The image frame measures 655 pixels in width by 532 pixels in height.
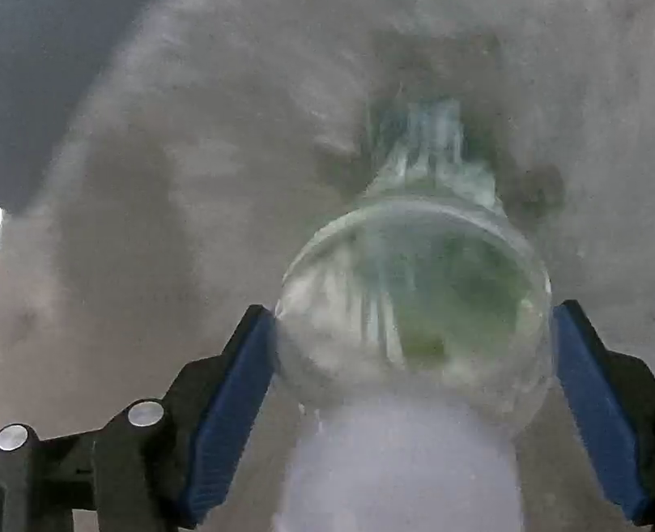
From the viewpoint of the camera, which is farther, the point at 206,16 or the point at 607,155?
the point at 206,16

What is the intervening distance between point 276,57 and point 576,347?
31.1 centimetres

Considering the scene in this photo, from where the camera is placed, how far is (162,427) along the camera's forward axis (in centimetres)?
7.9

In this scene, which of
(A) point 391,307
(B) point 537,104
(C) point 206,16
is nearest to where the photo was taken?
(A) point 391,307

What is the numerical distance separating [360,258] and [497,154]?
162mm

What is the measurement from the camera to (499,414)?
0.353 feet

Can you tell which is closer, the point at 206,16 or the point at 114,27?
the point at 206,16

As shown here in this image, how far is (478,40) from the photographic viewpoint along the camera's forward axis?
0.262 m

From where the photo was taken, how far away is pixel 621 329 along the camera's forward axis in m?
0.202

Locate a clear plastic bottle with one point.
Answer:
(413,296)

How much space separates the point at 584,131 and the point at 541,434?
15.5 cm

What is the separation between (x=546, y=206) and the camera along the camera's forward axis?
0.231m

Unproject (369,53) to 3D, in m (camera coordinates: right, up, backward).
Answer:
(0.024, 0.134, -0.300)

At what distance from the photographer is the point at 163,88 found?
40.7 cm

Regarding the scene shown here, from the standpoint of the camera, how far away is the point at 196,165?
14.28 inches

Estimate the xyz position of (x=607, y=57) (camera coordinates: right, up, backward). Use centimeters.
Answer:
(14.7, 11.0, -22.1)

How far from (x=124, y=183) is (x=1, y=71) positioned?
25.3 cm

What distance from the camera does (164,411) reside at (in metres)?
0.082
